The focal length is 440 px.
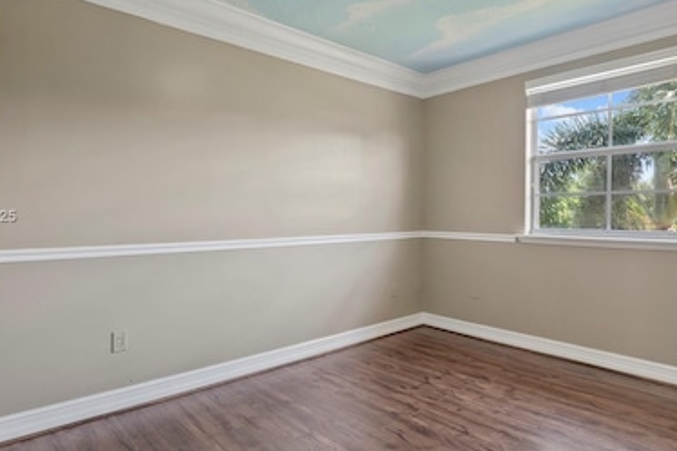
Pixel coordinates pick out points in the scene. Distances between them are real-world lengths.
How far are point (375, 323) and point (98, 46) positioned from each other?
306 centimetres

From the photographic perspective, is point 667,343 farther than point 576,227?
No

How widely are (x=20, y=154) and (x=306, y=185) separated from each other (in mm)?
1865

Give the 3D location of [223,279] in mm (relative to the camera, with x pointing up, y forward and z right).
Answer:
(-379, 3160, -798)

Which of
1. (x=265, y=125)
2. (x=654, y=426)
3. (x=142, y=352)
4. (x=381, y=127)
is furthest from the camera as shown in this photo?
(x=381, y=127)

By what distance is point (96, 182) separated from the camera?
2644mm

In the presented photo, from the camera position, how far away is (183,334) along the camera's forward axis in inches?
117

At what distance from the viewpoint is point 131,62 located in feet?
8.97

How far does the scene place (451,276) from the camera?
4.31 metres

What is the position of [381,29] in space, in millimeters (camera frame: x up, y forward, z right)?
(1498, 3296, 338)

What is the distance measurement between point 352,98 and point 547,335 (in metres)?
2.65

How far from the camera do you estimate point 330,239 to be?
379 centimetres

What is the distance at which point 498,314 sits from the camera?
3.91 meters

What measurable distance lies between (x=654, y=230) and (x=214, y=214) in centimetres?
317

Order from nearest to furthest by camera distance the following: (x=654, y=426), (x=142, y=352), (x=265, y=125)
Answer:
(x=654, y=426)
(x=142, y=352)
(x=265, y=125)

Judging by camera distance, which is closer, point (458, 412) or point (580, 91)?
point (458, 412)

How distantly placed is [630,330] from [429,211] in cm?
209

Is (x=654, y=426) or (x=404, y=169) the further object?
(x=404, y=169)

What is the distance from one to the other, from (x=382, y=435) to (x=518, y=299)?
200 cm

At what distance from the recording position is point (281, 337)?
3.46m

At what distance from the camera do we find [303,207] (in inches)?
142

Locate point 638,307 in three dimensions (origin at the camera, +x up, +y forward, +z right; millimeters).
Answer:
(-587, 3058, 2186)

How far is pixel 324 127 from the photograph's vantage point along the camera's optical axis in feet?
12.2
